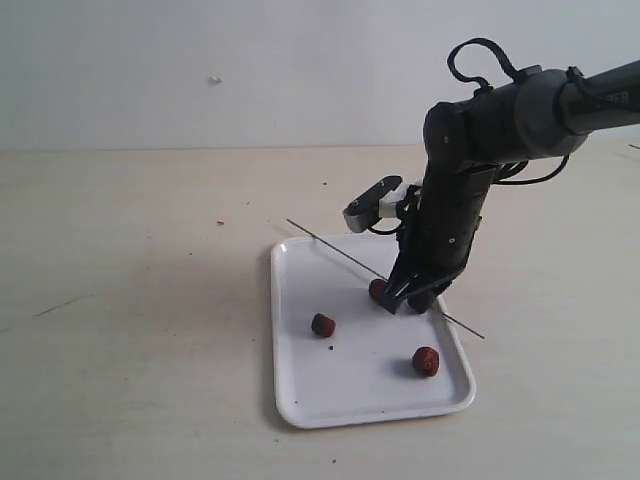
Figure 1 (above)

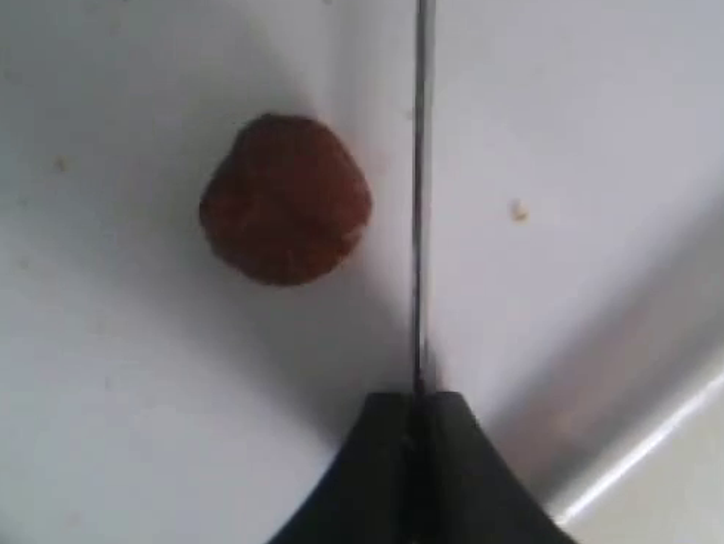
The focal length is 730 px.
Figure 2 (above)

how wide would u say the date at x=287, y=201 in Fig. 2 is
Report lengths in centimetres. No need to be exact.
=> 2 centimetres
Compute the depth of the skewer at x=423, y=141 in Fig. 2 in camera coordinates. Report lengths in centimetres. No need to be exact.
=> 11 centimetres
